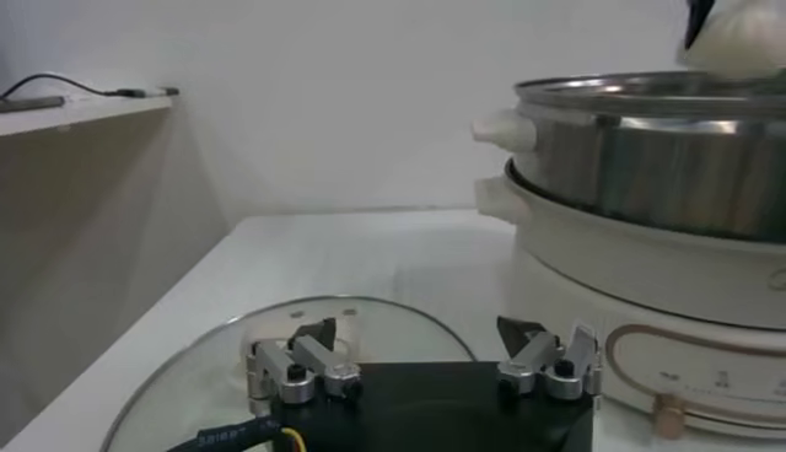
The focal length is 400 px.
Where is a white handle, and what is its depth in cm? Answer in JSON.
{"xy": [504, 129], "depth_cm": 30.8}
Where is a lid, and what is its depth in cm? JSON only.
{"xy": [189, 399], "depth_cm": 32.6}
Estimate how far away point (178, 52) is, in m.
0.648
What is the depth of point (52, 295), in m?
0.840
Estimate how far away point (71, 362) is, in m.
0.910
